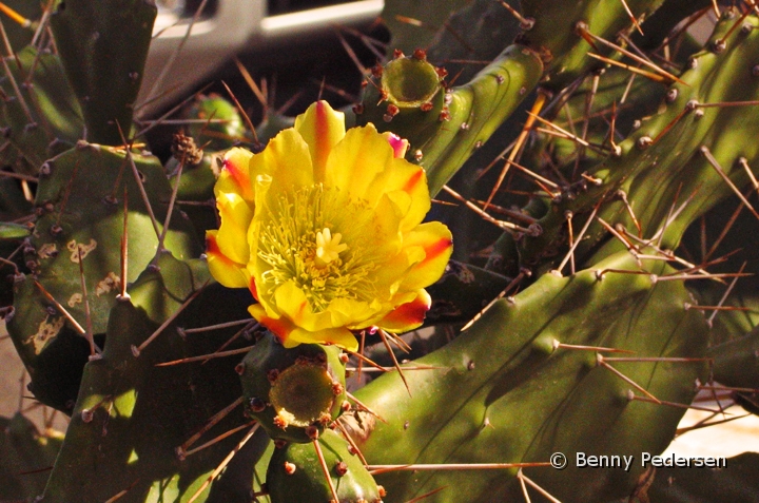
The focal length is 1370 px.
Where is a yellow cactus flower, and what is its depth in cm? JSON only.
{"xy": [327, 232], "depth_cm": 32.6}
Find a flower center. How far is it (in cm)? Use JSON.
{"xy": [317, 247], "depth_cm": 32.6}
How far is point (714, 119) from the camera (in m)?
0.454
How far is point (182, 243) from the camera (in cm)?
42.0
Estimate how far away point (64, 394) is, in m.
0.407
